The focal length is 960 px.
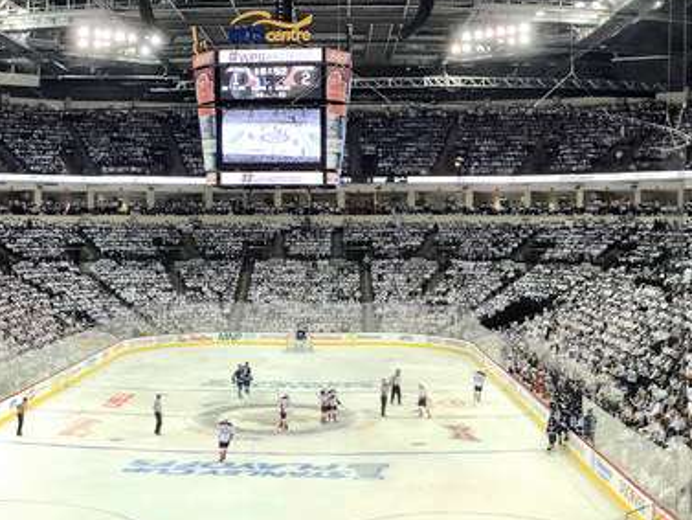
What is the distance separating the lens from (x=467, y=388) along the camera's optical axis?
119ft

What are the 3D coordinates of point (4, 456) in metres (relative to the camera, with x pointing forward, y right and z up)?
(24.71, -9.14, -5.25)

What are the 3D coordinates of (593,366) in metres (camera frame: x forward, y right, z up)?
(31.02, 7.72, -3.39)

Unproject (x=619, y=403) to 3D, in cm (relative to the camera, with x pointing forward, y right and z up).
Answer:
(2490, 684, -365)

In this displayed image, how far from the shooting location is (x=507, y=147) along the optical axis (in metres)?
63.8

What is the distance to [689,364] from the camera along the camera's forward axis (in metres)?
27.9

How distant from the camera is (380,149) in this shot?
2545 inches

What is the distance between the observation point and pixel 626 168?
59337 mm

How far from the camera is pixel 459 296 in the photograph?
51.0 meters

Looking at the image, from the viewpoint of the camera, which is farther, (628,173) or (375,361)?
(628,173)

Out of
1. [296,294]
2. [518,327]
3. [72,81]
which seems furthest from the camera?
[72,81]

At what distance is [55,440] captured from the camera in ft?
88.3

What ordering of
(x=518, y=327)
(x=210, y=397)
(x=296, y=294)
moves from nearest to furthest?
(x=210, y=397)
(x=518, y=327)
(x=296, y=294)

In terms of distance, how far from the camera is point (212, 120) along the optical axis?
3114cm

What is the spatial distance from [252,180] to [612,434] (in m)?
14.6

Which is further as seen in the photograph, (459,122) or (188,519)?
(459,122)

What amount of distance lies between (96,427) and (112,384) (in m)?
7.30

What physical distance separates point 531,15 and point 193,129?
33.0m

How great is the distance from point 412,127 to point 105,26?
3041 centimetres

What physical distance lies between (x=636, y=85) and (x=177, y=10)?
35765mm

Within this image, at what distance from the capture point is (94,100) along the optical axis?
6561cm

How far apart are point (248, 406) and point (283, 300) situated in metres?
15.6

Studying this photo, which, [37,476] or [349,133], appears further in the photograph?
[349,133]
